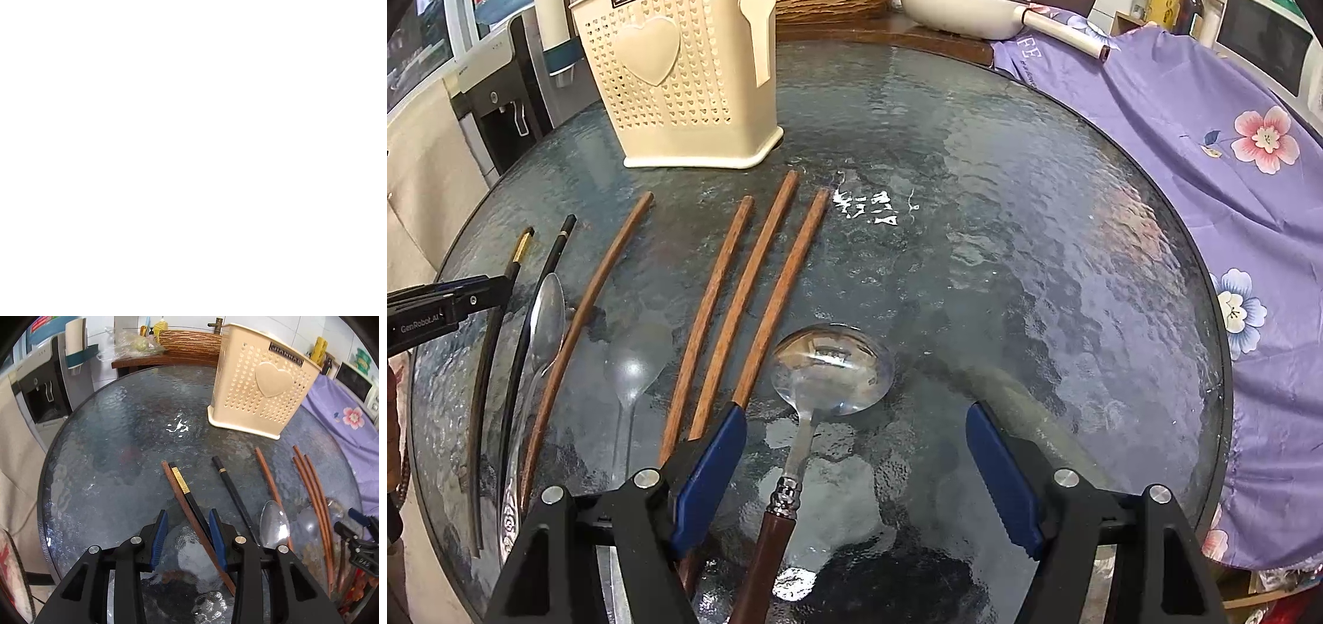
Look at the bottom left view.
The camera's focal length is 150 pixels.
Relative to the camera, the metal spoon located at 274,526 sits at a depth of 117 mm.
Seen from the camera, the cream utensil holder located at 258,389 lies at a depth of 153 mm.
Going straight from the cream utensil holder located at 258,389 to point 171,591 covers 246 mm.
